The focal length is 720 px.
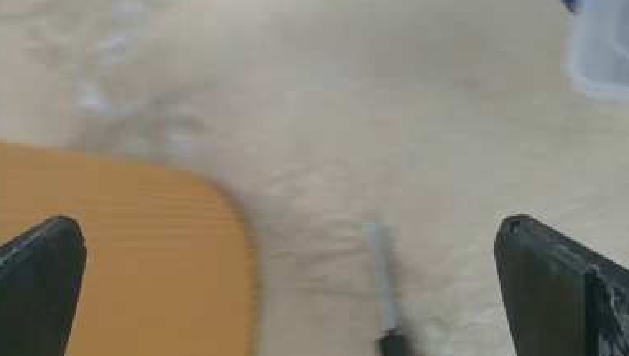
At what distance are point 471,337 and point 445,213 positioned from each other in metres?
0.052

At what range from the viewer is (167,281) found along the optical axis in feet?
0.946

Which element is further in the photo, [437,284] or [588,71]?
[437,284]

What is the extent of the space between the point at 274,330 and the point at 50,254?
0.227m

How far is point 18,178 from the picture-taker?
0.240m

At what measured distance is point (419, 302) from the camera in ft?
1.013

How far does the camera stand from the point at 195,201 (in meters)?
0.327

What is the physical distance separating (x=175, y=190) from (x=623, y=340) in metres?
0.247

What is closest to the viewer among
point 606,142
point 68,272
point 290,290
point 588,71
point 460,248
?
point 68,272

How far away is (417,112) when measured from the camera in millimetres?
312

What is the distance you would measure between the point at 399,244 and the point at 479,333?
0.163 feet

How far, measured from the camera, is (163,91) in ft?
1.259

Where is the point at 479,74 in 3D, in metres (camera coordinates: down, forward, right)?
(-0.043, 0.298, 0.069)

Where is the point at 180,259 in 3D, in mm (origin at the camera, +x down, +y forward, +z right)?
(34, 298, -56)

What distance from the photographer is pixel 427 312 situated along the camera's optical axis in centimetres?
30.7

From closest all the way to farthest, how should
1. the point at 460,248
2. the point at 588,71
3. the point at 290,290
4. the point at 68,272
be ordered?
the point at 68,272 → the point at 588,71 → the point at 460,248 → the point at 290,290

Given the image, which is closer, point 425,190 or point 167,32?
point 425,190

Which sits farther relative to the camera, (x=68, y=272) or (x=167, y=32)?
(x=167, y=32)

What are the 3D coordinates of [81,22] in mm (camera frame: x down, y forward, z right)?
(-92, 417, -138)

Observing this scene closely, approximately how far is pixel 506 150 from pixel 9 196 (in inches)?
7.42

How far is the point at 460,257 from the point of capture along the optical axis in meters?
0.301

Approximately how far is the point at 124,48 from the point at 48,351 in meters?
0.297

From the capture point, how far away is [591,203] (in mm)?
275
